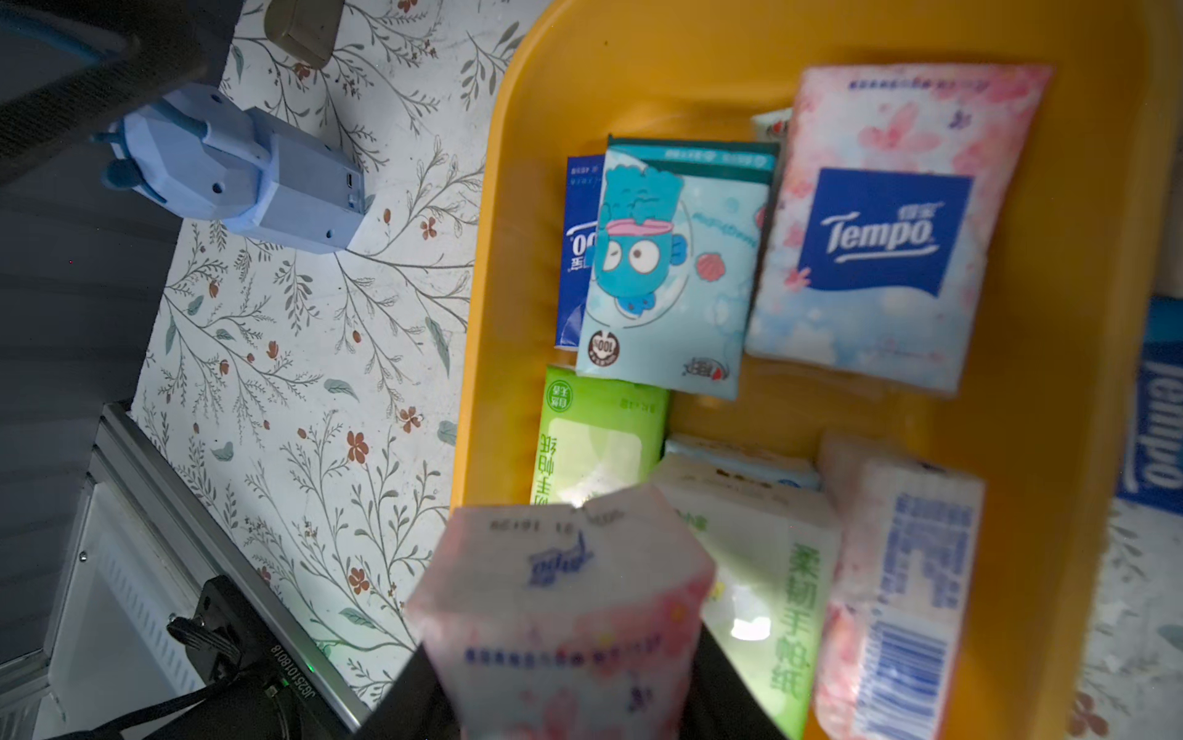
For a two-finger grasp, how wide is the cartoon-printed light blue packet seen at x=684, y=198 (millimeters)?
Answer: Around 48 mm.
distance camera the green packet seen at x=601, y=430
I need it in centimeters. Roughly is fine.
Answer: Around 16 cm.
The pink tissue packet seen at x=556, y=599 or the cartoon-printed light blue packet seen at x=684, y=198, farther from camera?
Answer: The cartoon-printed light blue packet.
